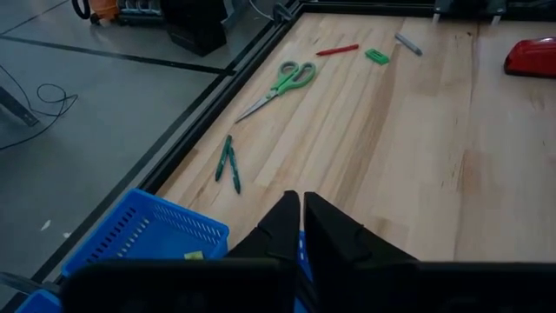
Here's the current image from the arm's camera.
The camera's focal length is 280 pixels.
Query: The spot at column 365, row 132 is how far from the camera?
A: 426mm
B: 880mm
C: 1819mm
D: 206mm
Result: A
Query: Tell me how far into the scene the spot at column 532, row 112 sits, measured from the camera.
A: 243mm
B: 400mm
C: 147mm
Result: B
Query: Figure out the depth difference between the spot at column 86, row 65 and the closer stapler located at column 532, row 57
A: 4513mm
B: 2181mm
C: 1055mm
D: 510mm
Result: B
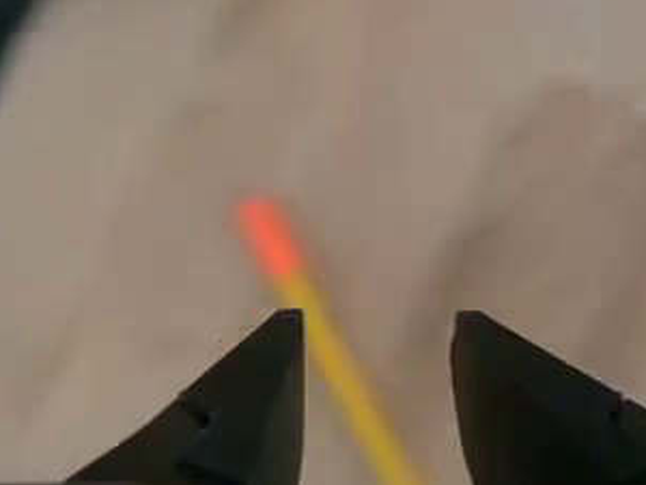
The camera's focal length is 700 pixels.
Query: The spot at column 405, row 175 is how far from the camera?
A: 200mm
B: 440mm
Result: A
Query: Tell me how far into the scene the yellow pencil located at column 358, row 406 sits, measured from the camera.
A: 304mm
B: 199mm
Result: B
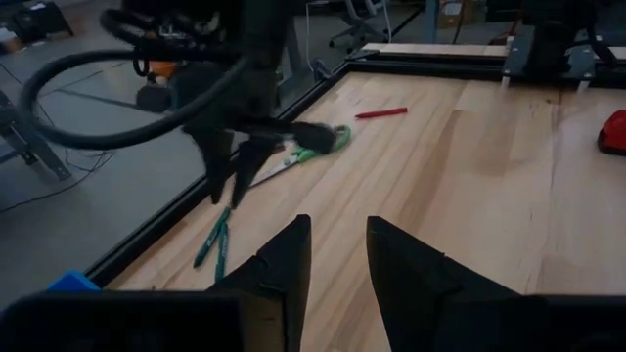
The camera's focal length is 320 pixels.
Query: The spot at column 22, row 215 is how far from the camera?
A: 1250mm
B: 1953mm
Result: B
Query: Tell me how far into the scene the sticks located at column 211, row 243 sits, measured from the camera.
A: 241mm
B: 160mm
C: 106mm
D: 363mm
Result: D
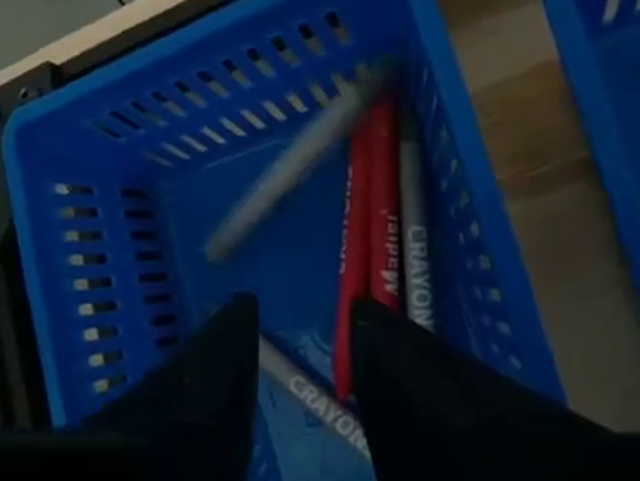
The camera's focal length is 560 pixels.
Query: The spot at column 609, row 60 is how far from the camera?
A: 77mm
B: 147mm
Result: B
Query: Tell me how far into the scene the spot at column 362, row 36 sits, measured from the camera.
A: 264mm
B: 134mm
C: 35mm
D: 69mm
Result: B
